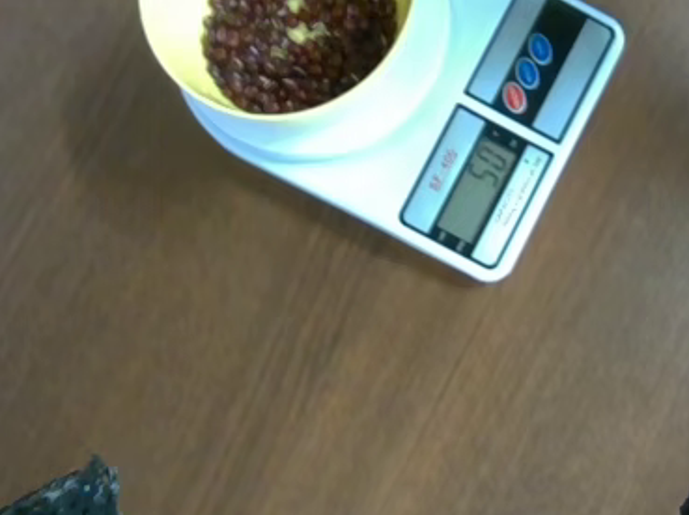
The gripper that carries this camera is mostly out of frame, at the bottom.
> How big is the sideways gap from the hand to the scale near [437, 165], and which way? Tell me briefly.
15 mm right or so.
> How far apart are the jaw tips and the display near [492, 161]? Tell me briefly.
The display near [492, 161] is 239 mm away.
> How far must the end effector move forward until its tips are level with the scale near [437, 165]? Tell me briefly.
Around 233 mm forward.
